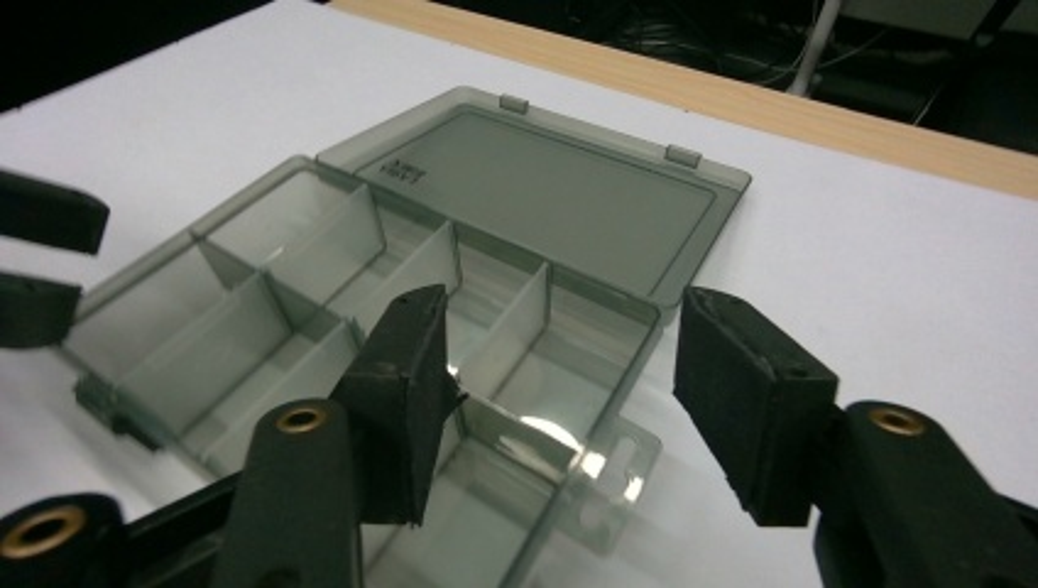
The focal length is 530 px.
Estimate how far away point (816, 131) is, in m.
0.376
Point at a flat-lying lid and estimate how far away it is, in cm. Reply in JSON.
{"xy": [615, 202], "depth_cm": 29.4}
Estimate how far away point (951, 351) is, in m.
0.228
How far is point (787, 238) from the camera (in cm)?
27.5
